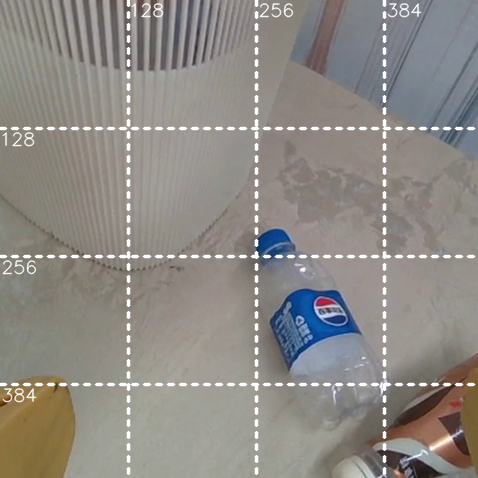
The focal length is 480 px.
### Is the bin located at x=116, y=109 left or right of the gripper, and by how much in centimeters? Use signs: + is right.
-7.9

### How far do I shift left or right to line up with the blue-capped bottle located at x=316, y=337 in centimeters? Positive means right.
3.7

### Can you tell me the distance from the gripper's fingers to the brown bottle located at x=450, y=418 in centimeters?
26.7

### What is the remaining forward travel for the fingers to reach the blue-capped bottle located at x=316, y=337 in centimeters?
18.9

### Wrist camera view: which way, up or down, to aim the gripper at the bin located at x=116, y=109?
up

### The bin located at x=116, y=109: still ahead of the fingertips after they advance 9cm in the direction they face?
Yes

